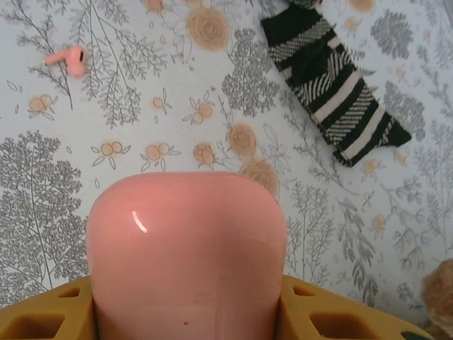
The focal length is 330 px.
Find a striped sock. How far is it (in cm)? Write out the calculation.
Location: (307, 52)
Edges: (277, 15), (374, 147)
Size in the image = √((374 - 277)² + (147 - 15)²) = 164 px
True size ≈ 16.2 cm
Depth = focal length × true size / size in the image = 330 × 16.2 / 164 = 32.6 cm
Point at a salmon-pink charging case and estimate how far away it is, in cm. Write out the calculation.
Location: (186, 247)
Edges: (91, 274), (281, 274)
Size in the image = 281 - 91 = 190 px
True size ≈ 4.1 cm
Depth = focal length × true size / size in the image = 330 × 4.1 / 190 = 7.1 cm
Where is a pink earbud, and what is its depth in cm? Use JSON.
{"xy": [71, 55], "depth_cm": 24.9}
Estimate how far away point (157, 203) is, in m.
0.068
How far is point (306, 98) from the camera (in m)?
0.306
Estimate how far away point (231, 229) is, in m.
0.066
